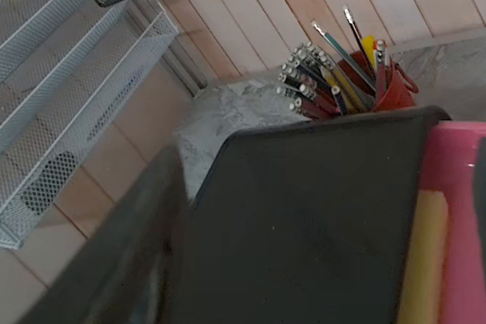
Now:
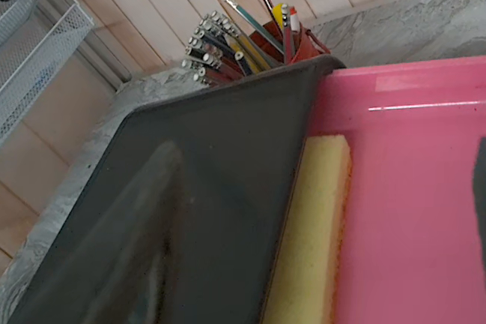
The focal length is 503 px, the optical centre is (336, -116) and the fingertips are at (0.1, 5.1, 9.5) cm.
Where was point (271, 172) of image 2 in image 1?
[385, 225]
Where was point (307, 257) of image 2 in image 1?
[417, 318]
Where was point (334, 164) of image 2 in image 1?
[437, 220]
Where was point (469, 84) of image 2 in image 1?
out of view
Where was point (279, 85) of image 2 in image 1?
[386, 132]
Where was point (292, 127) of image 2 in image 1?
[404, 180]
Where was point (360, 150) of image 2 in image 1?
[460, 207]
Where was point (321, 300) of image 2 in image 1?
out of view
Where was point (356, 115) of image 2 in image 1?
[458, 171]
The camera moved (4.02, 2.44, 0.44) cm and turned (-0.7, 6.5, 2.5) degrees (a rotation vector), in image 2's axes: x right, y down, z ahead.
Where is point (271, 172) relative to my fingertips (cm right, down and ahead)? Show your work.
Match in image 1: (385, 225)
Lens distortion: small
With the camera's turn undone = (385, 225) rotated by (0.7, -6.5, -2.5) degrees = (342, 213)
Parallax in x = 342 - 271 = 71 px
Pixels from centre = 342 - 336 = 6 px
Depth = (focal length * move right - pixels from centre * move ahead) / parallax = (503 * 4.02 - 6 * 0.44) / 71 = (2022.06 - 2.64) / 71 = 2019.42 / 71 = 28.4 cm
Right of the camera ~ -3.7 cm
Down from the camera ~ 15.1 cm
From the fingertips = (right, down, depth) - fingertips = (-3.7, 15.1, 28.4) - (0.1, 5.1, 9.5) = (-3.8, 10.0, 18.9) cm
Between the fingers? no
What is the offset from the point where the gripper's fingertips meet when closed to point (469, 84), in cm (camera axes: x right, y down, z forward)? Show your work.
Match in image 1: out of view, so can't triangulate
Depth ~ 32.2 cm
Right of the camera ~ 8.6 cm
Down from the camera ~ 11.9 cm
From the fingertips = (right, down, depth) - fingertips = (8.6, 11.9, 32.2) - (0.1, 5.1, 9.5) = (8.5, 6.8, 22.7) cm
Between the fingers? no
